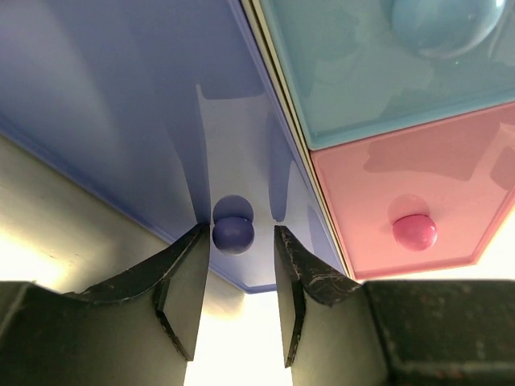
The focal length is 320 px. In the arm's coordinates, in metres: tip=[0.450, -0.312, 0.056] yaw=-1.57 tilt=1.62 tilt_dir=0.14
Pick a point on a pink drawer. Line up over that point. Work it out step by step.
Pink drawer: pixel (446, 170)
Going straight down, the gripper lands at: (240, 231)
Error right in the image ≈ -0.009 m (measured parallel to the ground, though from here the point appears right of the landing spot)
Error up in the image ≈ -0.002 m
Image right, in the arm's axes = (cos(yaw), sin(yaw)) = (cos(-1.57), sin(-1.57)) = (0.001, -1.000)
Image up, in the arm's axes = (-sin(yaw), cos(yaw)) = (1.000, 0.001)
Move = error right × image right + error up × image up = -0.009 × (0.001, -1.000) + (-0.002) × (1.000, 0.001) = (-0.002, 0.009) m
Goal = tip + move = (0.450, -0.312) + (-0.002, 0.009) = (0.448, -0.303) m
Distance to move = √((-0.002)² + 0.009²) = 0.009 m
Lined up before moving (within 0.02 m)? 0.009 < 0.02, so yes
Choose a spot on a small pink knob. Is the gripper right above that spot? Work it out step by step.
Small pink knob: pixel (415, 232)
Going straight down, the gripper lands at: (240, 231)
Error right in the image ≈ 0.026 m
Error up in the image ≈ -0.001 m
Image right, in the arm's axes = (cos(yaw), sin(yaw)) = (cos(-1.57), sin(-1.57)) = (0.001, -1.000)
Image up, in the arm's axes = (-sin(yaw), cos(yaw)) = (1.000, 0.001)
Move = error right × image right + error up × image up = 0.026 × (0.001, -1.000) + (-0.001) × (1.000, 0.001) = (-0.001, -0.026) m
Goal = tip + move = (0.450, -0.312) + (-0.001, -0.026) = (0.449, -0.338) m
Distance to move = √((-0.001)² + (-0.026)²) = 0.026 m
Lined up (within 0.02 m)? 0.026 ≥ 0.02, so no
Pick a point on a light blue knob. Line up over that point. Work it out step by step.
Light blue knob: pixel (421, 27)
Going straight down, the gripper lands at: (240, 231)
Error right in the image ≈ -0.074 m (measured parallel to the ground, though from here the point appears right of the landing spot)
Error up in the image ≈ -0.021 m (measured parallel to the ground, though from here the point appears above the landing spot)
Image right, in the arm's axes = (cos(yaw), sin(yaw)) = (cos(-1.57), sin(-1.57)) = (0.001, -1.000)
Image up, in the arm's axes = (-sin(yaw), cos(yaw)) = (1.000, 0.001)
Move = error right × image right + error up × image up = -0.074 × (0.001, -1.000) + (-0.021) × (1.000, 0.001) = (-0.021, 0.074) m
Goal = tip + move = (0.450, -0.312) + (-0.021, 0.074) = (0.429, -0.238) m
Distance to move = √((-0.021)² + 0.074²) = 0.077 m
Lined up before moving (within 0.02 m)? 0.077 ≥ 0.02, so no
